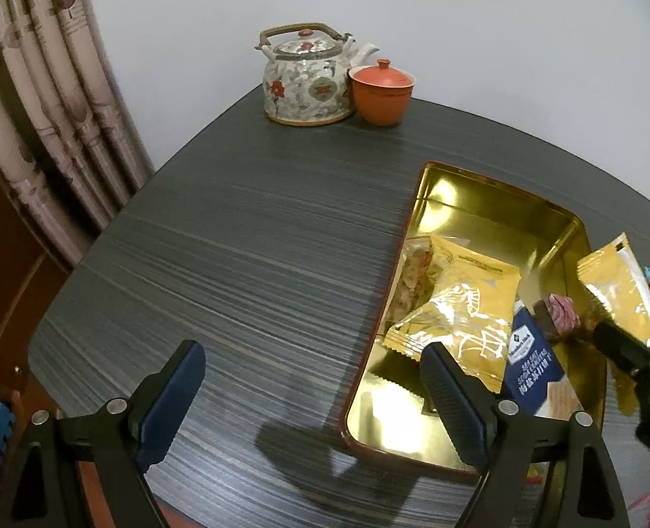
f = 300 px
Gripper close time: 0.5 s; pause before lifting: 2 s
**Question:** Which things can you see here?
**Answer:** I can see a teapot, a small orange lidded pot, a gold tray, several snack packets, a dark table, a curtain and black gripper fingers.

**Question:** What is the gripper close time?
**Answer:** The gripper close time is 0.5 s.

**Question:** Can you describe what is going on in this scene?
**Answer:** Black gripper fingers reach in over a dark grey table with a wood-grain look. A shiny gold tray on it holds several wrapped snacks, and a patterned teapot and a small orange lidded pot stand near the wall. A patterned curtain hangs off to the left.

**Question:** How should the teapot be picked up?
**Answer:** Lift it gently by the handle arching over the top and keep it upright so the lid doesn't fall off.

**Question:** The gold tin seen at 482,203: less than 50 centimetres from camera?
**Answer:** Yes

